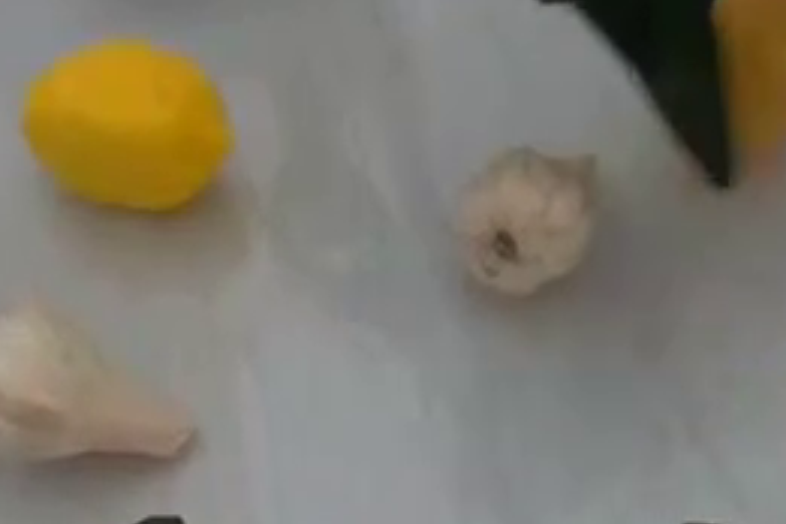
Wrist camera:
The width of the lemon located at (124, 124) is 58 mm.
The distance between the lens and the lemon located at (124, 124) is 293 mm.
